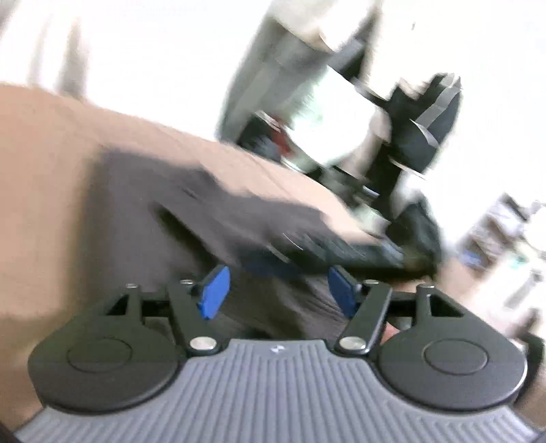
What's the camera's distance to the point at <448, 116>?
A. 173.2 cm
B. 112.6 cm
B.
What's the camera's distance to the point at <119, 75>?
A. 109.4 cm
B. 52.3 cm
B.
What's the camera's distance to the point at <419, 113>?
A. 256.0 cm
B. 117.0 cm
B.
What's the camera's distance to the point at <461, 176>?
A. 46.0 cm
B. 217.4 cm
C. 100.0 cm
B.
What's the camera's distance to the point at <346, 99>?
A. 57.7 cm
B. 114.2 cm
B.
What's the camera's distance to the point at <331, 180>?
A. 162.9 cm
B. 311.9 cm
A.
